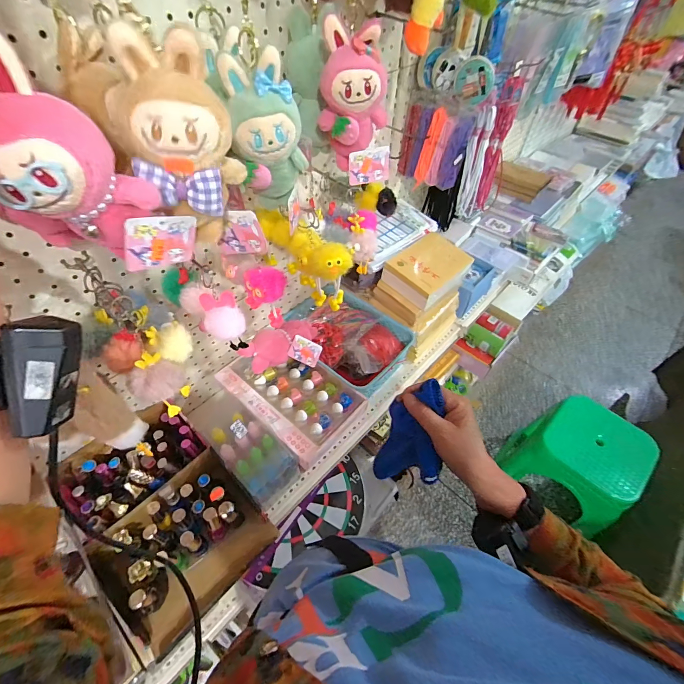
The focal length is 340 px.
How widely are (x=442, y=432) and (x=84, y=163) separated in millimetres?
389

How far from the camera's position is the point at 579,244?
145.7 cm

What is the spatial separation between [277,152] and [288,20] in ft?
0.71

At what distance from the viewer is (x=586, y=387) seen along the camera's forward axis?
1690 millimetres

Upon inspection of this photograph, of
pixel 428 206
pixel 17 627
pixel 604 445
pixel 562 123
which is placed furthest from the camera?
pixel 562 123

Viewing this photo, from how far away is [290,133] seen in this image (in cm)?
37.0

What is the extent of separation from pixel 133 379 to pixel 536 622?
0.45 meters

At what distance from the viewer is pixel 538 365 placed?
5.754 ft

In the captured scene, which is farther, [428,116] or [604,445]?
[604,445]

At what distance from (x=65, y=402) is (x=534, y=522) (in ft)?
1.47

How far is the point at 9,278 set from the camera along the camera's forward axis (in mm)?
385

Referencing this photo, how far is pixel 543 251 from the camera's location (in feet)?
3.15

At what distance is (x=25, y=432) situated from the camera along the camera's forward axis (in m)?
0.20

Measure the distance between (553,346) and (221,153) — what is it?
6.435 ft

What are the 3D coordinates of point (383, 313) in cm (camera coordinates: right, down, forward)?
(9.7, -6.7, 79.9)

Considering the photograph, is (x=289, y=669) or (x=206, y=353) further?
(x=206, y=353)

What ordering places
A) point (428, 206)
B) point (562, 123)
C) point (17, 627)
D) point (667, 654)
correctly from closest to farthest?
point (17, 627)
point (667, 654)
point (428, 206)
point (562, 123)

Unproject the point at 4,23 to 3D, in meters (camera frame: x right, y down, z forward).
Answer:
(-0.286, -0.270, 0.289)

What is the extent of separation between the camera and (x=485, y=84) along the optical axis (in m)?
0.61

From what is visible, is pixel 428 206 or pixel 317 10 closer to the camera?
pixel 317 10

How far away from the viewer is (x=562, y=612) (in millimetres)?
253

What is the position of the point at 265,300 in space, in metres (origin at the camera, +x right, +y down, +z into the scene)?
(-0.111, -0.060, 0.494)

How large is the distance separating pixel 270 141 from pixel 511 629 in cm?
47.8
